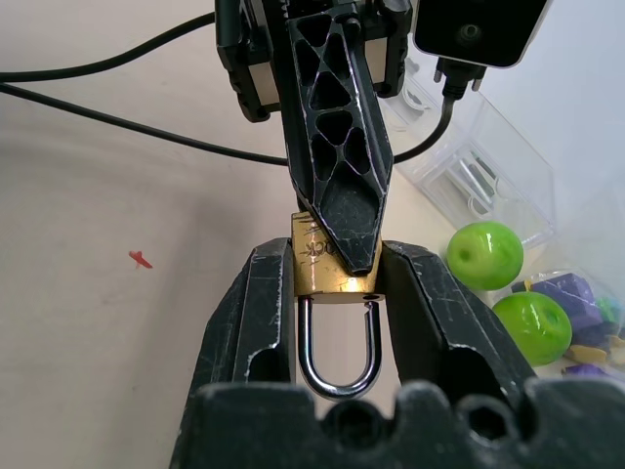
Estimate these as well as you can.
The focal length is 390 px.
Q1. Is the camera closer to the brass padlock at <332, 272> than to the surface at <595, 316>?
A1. yes

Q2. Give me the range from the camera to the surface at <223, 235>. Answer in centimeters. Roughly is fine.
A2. 28 cm

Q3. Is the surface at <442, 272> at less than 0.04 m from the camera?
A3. no

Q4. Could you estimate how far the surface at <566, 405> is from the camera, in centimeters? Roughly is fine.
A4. 5 cm

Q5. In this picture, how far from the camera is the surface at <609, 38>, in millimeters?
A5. 520 mm

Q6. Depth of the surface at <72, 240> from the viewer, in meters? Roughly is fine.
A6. 0.21 m

